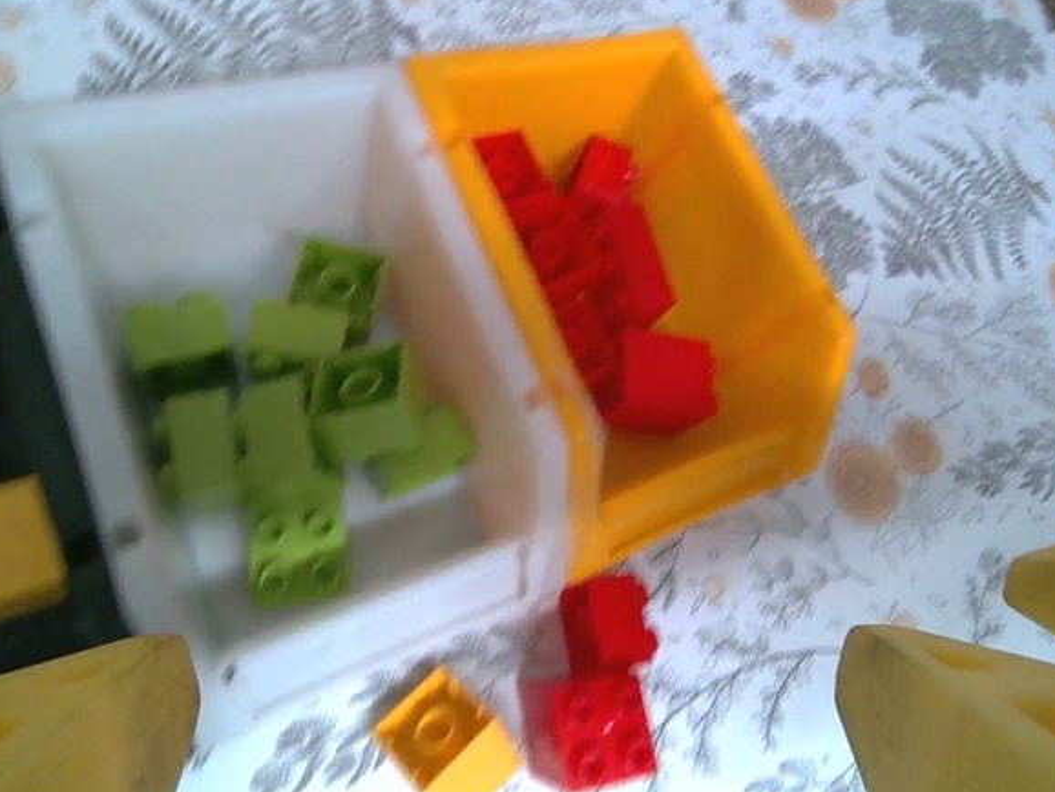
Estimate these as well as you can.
If each were laid down on its own shelf, which would need the longer shelf, the red lego at <608, 634> or the white bin at <154, 196>? Return JSON. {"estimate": "the white bin"}
A tally swapped the sizes of the two items. Which item, the green brick at <369, 402> or the white bin at <154, 196>, did it record as the small one? Return JSON. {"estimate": "the white bin"}
Counting sideways only, which of the orange-yellow lego at <446, 739> or the red lego at <608, 634> sits farther from the left side of the frame? Return JSON. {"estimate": "the red lego"}
Would it be a mistake to describe the orange-yellow lego at <446, 739> as being to the right of the red lego at <608, 634> in this photo? Return JSON. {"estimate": "yes"}
After the wrist spins the camera 180 degrees about its viewing axis, where does the green brick at <369, 402> appear, right or left? Return JSON. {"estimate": "right"}
